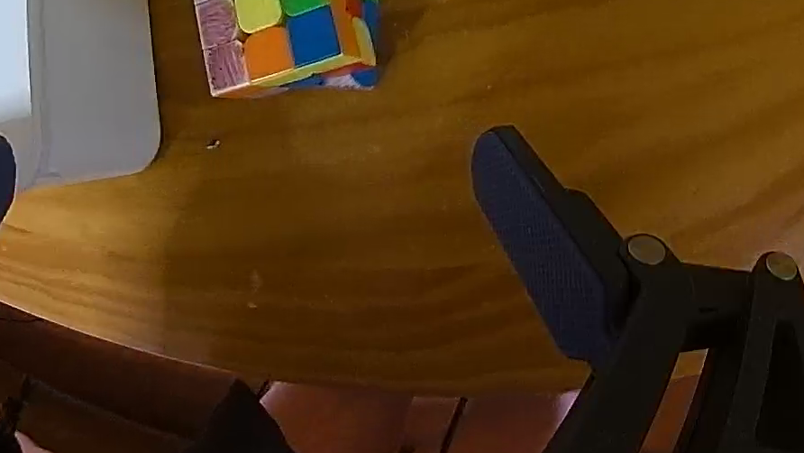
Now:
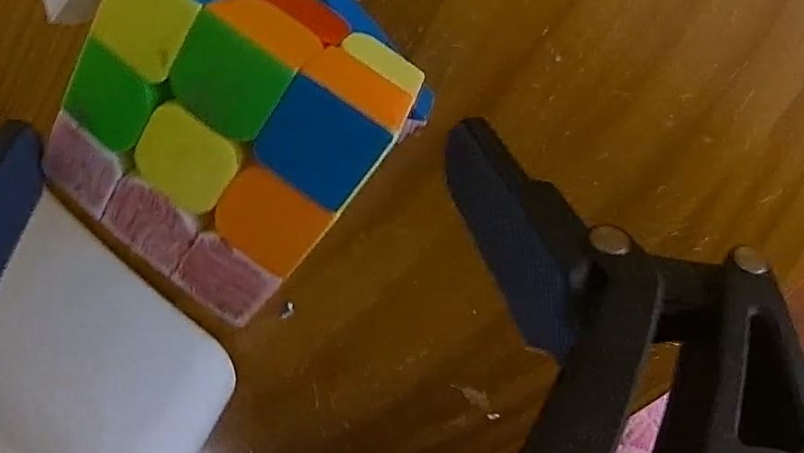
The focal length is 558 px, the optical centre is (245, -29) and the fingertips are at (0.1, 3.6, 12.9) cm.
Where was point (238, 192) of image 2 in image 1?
[267, 33]
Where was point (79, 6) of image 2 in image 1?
out of view
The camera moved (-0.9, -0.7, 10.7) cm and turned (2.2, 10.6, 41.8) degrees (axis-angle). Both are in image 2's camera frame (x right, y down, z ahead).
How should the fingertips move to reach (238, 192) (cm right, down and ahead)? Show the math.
Same point in image 1: (267, 33)
Lens distortion: too large to triangulate
Depth by eye ≈ 9.1 cm
Right of the camera ≈ -0.1 cm
Down from the camera ≈ 3.8 cm
From the fingertips = (right, down, depth) - fingertips = (-0.1, 3.8, 9.1) - (0.1, 3.6, 12.9) = (-0.2, 0.2, -3.8) cm
Is that point where the fingertips would close? maybe
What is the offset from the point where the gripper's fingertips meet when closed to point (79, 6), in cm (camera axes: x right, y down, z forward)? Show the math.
Same point in image 1: out of view, so can't triangulate
Depth by eye ≈ 14.2 cm
Right of the camera ≈ -4.4 cm
Down from the camera ≈ 0.9 cm
From the fingertips = (right, down, depth) - fingertips = (-4.4, 0.9, 14.2) - (0.1, 3.6, 12.9) = (-4.5, -2.7, 1.3) cm
Is that point where the fingertips would close? no
